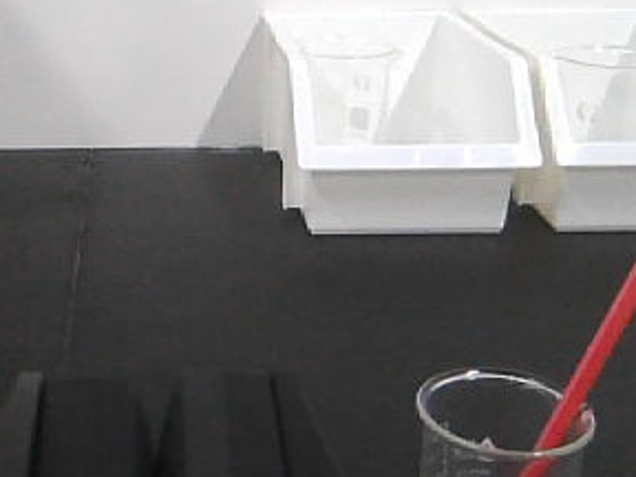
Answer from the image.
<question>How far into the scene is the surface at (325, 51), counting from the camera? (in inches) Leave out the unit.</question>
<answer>33.5</answer>
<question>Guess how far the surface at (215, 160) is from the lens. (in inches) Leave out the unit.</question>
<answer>34.2</answer>
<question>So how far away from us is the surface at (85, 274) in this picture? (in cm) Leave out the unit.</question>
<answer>64.2</answer>
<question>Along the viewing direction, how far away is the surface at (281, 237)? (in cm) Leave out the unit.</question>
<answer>71.6</answer>
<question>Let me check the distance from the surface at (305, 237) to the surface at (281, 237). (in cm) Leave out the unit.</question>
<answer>1.6</answer>
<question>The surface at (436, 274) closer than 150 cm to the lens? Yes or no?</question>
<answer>Yes</answer>
